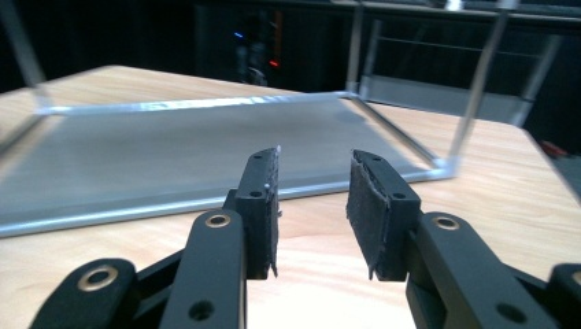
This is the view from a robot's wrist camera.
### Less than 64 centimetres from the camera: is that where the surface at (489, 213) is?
Yes

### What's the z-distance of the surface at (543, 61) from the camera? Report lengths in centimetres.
Roughly 126.6 centimetres from the viewpoint.

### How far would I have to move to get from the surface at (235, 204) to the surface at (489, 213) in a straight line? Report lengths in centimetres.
28.2 centimetres

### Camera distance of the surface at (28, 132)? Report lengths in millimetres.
383 millimetres.

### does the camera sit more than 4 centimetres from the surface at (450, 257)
Yes

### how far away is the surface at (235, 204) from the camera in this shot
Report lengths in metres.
Roughly 0.083 metres.

